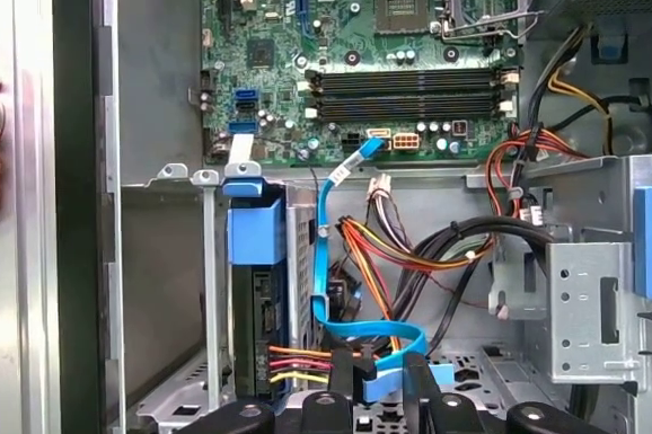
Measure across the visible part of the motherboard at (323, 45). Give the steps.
Actual span ≈ 24.3 cm
Edges: (203, 45), (518, 45)
Span in pixels = 518 - 203 = 315 px
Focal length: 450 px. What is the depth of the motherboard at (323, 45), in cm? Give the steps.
Distance from the camera = focal length * actual span / span in pixels = 450 * 24.3 / 315 = 34.7 cm
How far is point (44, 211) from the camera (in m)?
0.387
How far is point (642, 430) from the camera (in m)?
0.193
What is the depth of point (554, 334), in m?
0.193
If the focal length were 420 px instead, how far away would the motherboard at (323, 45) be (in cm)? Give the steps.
Distance from the camera = focal length * actual span / span in pixels = 420 * 24.3 / 315 = 32.4 cm
